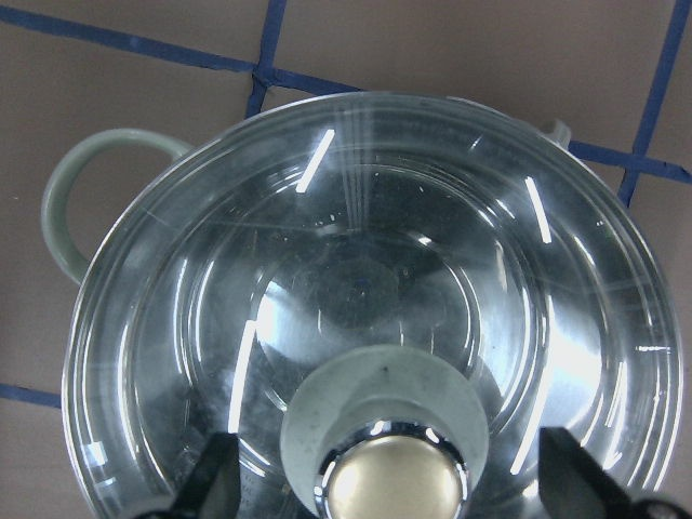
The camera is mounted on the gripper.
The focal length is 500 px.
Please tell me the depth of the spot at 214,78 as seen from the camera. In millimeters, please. It's 307 mm away.
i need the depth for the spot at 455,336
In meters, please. About 0.292 m from the camera.
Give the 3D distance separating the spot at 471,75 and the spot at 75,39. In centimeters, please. About 24.2 cm apart.
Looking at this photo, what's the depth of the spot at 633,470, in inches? Estimated at 8.1 in.
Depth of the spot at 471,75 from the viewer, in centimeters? It's about 31.1 cm away.
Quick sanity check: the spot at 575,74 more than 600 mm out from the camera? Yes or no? no
